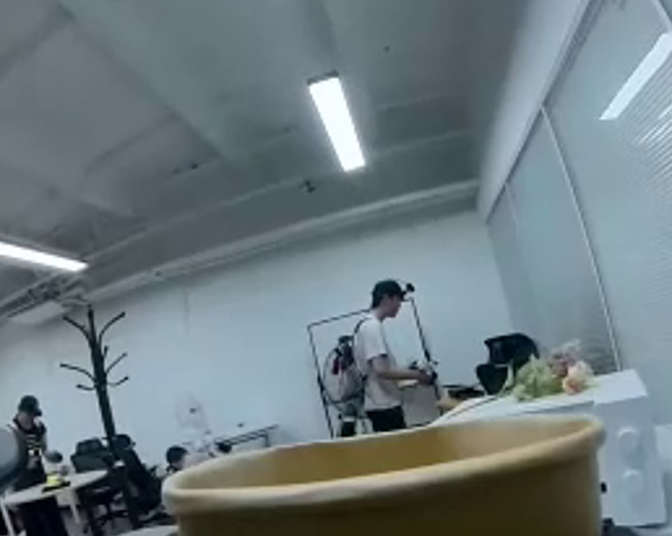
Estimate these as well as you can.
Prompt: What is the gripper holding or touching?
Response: No gripper is clearly visible, so nothing can be seen being held by one.

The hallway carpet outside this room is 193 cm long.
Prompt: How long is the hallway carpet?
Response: 193 cm

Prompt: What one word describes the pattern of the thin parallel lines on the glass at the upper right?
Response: Striped

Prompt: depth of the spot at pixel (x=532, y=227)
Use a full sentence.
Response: The camera sees the spot at pixel (x=532, y=227) at a depth of 2.90 m.

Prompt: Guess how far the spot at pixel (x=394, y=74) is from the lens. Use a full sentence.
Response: Along the camera's viewing axis, the spot at pixel (x=394, y=74) is 3.75 m out.

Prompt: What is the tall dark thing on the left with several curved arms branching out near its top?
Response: A coat rack

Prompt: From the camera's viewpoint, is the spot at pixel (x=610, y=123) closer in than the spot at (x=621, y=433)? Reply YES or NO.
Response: NO

